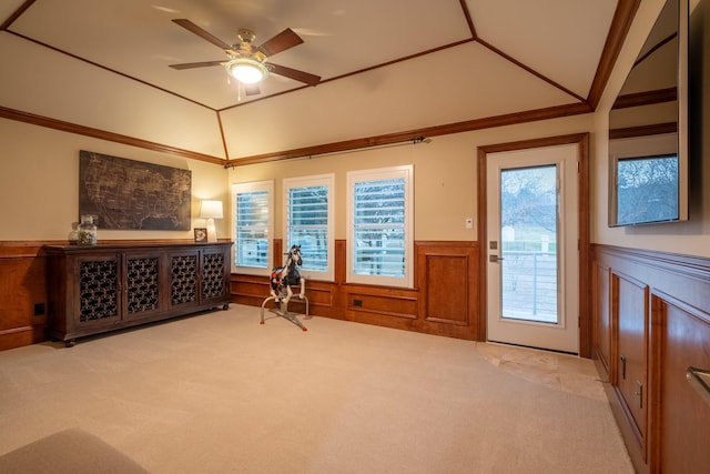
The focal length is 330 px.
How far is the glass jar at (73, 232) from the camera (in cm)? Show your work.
Endpoints: (73, 222), (72, 244)
Real size ≈ 26.1 cm
Size in pixels = √((73 − 72)² + (244 − 222)²) = 22 px
Distance from the camera = focal length × real size ÷ size in pixels = 330 × 26.1 ÷ 22 = 391.5 cm
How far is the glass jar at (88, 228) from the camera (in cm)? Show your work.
Endpoints: (87, 214), (87, 245)
Real size ≈ 35.0 cm
Size in pixels = 245 − 214 = 31 px
Distance from the camera = focal length × real size ÷ size in pixels = 330 × 35.0 ÷ 31 = 372.6 cm
